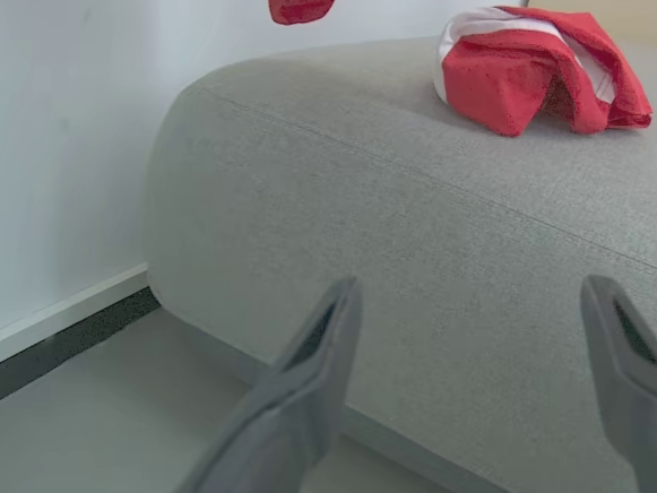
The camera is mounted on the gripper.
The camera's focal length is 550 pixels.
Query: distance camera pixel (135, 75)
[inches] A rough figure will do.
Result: 24
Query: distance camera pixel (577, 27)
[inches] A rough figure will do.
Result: 16
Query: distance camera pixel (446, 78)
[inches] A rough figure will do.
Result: 17
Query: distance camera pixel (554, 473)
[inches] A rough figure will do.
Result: 15
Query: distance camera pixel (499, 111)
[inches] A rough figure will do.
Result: 17
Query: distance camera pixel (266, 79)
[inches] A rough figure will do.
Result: 21
